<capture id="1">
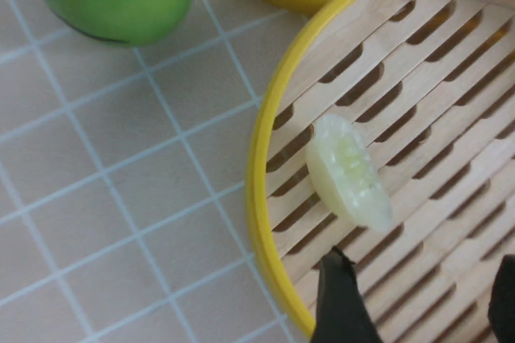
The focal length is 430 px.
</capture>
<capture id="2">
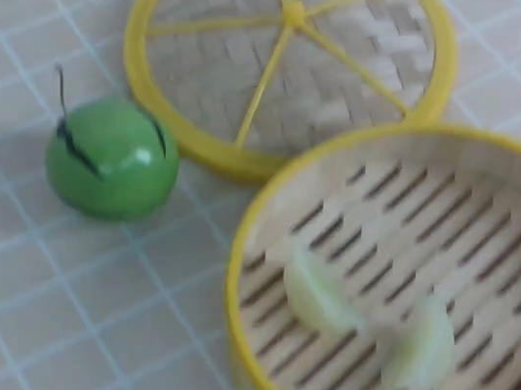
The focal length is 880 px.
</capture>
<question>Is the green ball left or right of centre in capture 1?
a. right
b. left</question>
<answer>b</answer>
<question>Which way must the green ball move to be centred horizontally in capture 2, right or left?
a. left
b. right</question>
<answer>b</answer>
